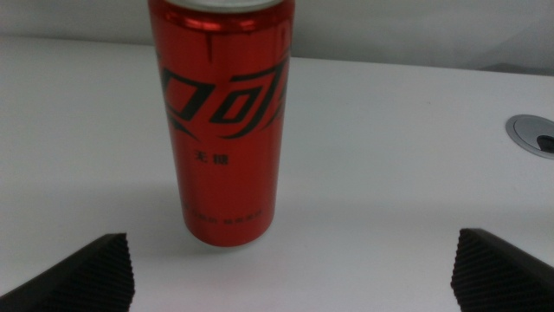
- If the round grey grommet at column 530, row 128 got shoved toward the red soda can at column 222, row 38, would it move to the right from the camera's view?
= no
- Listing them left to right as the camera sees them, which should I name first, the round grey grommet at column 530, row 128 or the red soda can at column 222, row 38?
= the red soda can
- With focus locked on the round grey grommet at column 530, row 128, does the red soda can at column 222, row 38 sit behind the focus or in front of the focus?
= in front of the focus
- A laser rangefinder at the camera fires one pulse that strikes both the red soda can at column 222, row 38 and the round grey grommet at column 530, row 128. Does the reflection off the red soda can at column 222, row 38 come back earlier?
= yes
